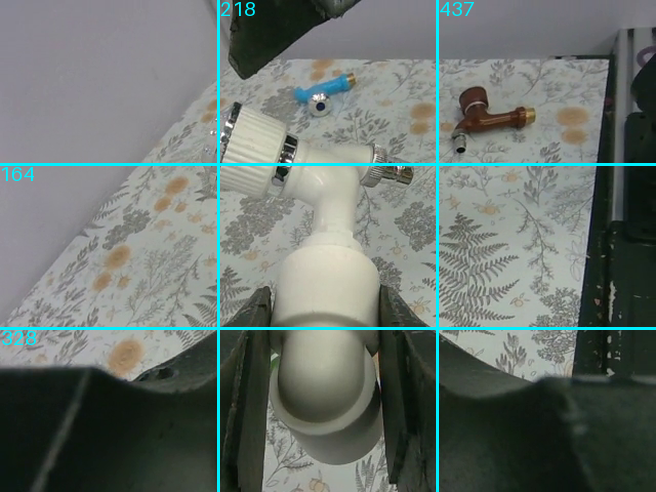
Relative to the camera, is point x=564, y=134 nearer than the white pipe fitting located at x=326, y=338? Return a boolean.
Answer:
false
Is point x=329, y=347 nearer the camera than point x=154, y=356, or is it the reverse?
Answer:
point x=329, y=347
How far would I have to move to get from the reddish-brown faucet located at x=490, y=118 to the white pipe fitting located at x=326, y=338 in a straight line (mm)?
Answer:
512 mm
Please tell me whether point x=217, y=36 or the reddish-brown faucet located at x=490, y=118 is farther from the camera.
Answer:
point x=217, y=36
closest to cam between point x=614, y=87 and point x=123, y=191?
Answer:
point x=614, y=87
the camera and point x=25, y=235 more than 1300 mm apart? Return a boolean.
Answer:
false
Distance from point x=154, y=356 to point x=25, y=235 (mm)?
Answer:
301 mm
